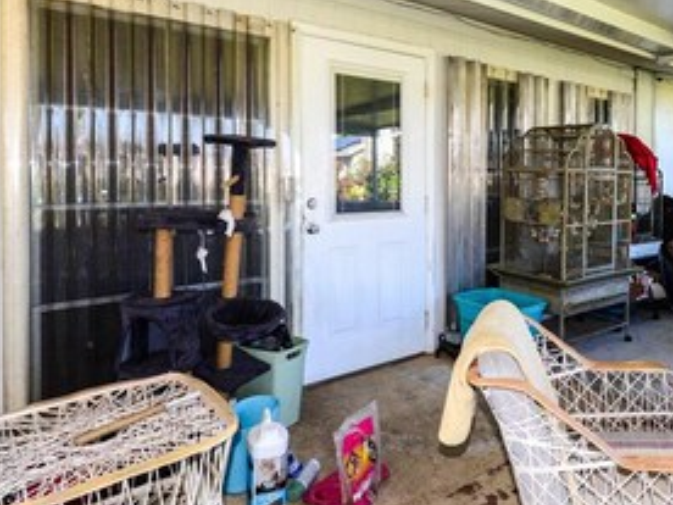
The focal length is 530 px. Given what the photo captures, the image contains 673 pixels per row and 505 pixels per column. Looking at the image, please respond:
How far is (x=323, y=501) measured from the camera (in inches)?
93.7

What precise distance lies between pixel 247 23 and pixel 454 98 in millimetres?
1562

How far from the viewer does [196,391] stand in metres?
1.78

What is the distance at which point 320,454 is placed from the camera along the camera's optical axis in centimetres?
279

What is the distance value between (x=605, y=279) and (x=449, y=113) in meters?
1.74

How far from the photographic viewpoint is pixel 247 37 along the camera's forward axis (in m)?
2.98

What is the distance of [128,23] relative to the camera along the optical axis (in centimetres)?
271

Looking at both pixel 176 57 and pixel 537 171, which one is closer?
pixel 176 57

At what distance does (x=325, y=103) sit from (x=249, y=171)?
2.17 ft

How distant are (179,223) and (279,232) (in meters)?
1.02

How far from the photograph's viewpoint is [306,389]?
11.5 ft

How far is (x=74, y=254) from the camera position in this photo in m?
2.79

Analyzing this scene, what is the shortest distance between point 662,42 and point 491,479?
3922 mm

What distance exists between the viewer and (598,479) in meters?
1.41

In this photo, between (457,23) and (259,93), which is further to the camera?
(457,23)

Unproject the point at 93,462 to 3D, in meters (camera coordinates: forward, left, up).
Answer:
(1.46, 0.51, -0.45)

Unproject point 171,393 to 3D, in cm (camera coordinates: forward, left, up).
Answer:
(185, 45, -40)

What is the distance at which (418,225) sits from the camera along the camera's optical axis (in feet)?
12.4

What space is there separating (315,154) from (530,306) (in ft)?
5.70

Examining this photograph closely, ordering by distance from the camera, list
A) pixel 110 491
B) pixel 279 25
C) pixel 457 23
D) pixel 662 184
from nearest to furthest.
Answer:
pixel 110 491 < pixel 279 25 < pixel 457 23 < pixel 662 184

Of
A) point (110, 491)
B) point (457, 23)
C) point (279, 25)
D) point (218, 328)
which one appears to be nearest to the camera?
point (110, 491)

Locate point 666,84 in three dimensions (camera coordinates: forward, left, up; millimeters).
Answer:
(5263, -3843, 1944)

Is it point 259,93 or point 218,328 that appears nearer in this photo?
point 218,328
